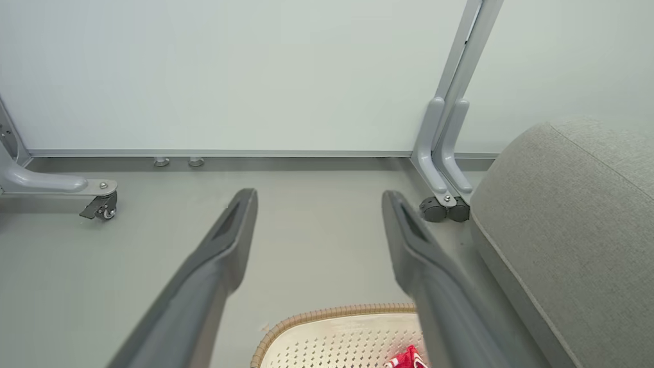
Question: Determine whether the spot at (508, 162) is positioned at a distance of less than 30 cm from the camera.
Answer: No.

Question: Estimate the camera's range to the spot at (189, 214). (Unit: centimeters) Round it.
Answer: Roughly 68 cm.

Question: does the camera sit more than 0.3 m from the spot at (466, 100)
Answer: Yes.

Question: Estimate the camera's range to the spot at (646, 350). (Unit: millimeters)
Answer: Roughly 344 mm.

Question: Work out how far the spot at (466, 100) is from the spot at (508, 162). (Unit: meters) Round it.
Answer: Roughly 0.29 m.

